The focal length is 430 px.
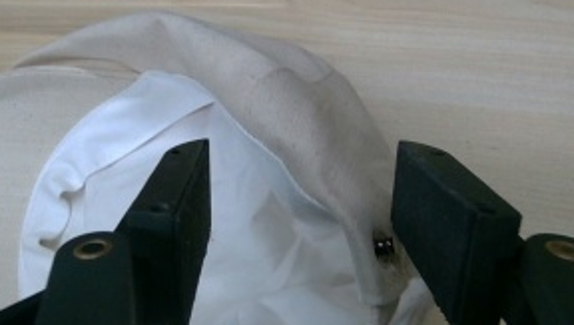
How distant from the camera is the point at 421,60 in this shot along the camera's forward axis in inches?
8.13

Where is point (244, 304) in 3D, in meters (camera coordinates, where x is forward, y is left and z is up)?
(0.180, 0.018, -0.058)

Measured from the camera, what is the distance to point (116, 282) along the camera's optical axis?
6.1cm

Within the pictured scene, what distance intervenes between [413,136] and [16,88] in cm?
20.8

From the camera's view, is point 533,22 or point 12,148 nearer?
point 533,22

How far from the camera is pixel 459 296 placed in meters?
0.08

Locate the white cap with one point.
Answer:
(244, 206)

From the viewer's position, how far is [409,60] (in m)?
0.21

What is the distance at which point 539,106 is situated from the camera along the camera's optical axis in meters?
0.19

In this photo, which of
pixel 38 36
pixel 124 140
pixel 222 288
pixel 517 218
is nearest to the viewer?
pixel 517 218

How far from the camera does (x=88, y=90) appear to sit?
0.725ft

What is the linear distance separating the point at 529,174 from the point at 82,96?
216 mm

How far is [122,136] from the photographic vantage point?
218 millimetres

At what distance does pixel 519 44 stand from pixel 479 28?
0.061 ft

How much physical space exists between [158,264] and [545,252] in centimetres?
6.3

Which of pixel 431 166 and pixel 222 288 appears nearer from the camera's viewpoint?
pixel 431 166

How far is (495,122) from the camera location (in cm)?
19.2

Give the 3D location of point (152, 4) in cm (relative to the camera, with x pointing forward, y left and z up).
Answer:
(25.8, 8.3, 9.7)
